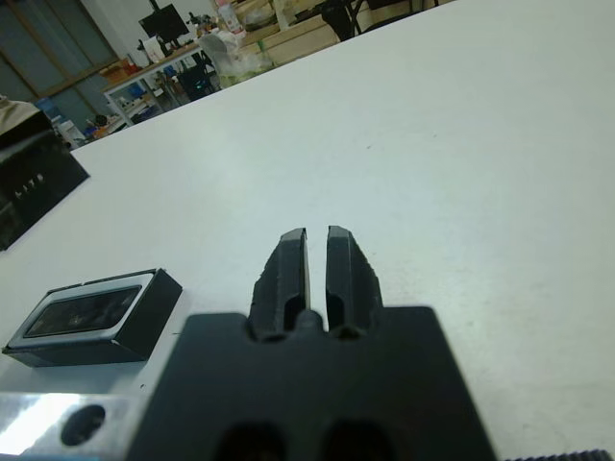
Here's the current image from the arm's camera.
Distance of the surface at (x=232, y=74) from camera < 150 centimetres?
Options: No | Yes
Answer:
No
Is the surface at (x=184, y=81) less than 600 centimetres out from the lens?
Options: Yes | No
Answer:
Yes
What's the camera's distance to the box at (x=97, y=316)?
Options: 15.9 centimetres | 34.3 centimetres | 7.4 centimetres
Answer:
15.9 centimetres
